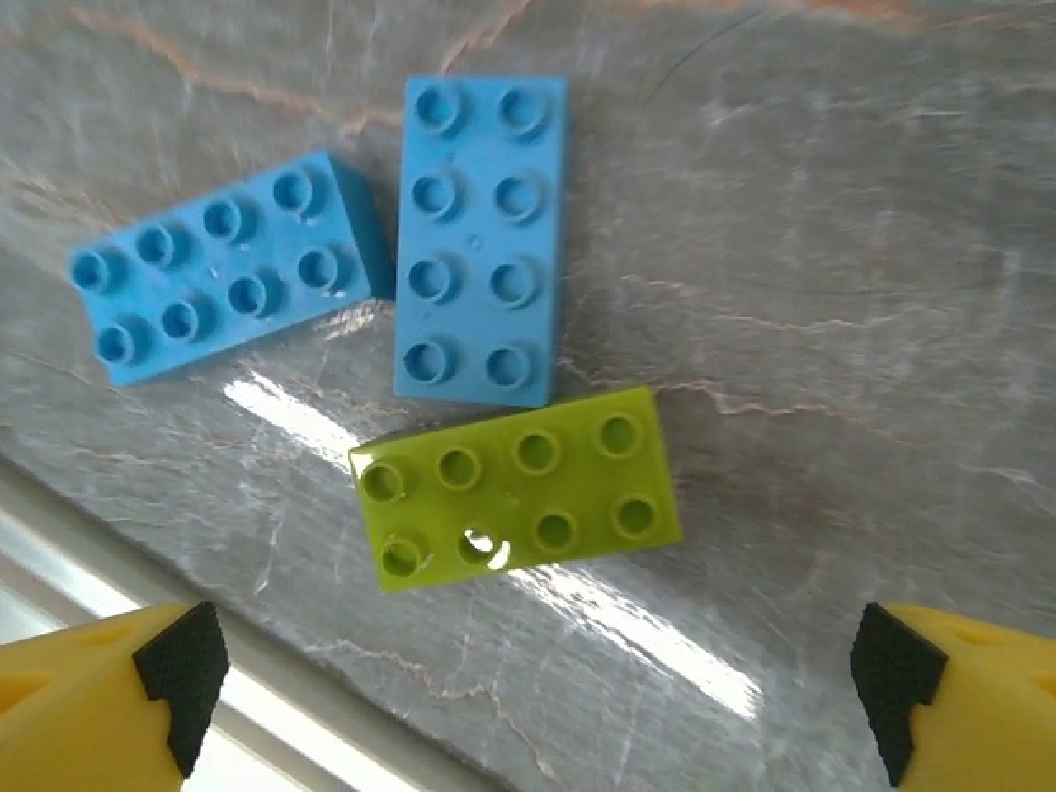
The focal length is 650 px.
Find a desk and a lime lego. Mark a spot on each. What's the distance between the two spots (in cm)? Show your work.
Desk: at (825, 248), depth ≈ 13.6 cm
Lime lego: at (522, 487), depth ≈ 12.8 cm
Offset in the image plane ≈ 8.1 cm
Depth offset = 13.6 − 12.8 = 0.8 cm
Total distance = √(offset in the image plane² + depth offset²) = √(8.1² + 0.8²) = 8.1 cm
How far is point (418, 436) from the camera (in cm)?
13.2
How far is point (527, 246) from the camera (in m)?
0.126
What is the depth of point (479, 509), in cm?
13.0
